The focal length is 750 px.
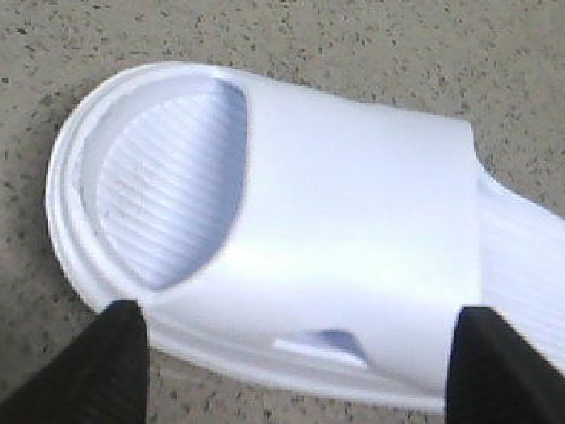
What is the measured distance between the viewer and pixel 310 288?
0.697ft

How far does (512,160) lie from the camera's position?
0.345 meters

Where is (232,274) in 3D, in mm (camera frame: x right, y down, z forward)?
(-13, 17, 206)

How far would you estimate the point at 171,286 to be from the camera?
0.206 m

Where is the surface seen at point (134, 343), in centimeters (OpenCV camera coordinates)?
(-1.9, 1.7, 10.1)

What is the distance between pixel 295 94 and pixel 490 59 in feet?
0.527

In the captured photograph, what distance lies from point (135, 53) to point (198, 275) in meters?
0.099

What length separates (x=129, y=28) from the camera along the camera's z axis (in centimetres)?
26.7

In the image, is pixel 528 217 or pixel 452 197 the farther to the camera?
pixel 528 217

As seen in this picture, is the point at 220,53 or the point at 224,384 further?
the point at 220,53

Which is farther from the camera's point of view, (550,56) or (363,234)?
(550,56)

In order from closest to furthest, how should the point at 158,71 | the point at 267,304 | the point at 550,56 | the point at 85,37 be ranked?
the point at 267,304 → the point at 158,71 → the point at 85,37 → the point at 550,56

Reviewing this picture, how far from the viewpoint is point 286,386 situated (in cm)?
23.7

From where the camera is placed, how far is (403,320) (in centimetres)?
21.9

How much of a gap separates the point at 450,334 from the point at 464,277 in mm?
17

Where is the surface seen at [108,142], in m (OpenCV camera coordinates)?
(-0.049, -0.020, 0.216)

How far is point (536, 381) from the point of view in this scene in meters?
0.091

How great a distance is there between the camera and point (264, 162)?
0.220 metres

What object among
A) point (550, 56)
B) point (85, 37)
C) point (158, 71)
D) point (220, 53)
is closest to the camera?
point (158, 71)

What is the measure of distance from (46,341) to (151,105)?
74mm

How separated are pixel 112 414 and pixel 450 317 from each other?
0.471ft

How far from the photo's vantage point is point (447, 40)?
353 mm

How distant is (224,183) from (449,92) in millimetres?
154
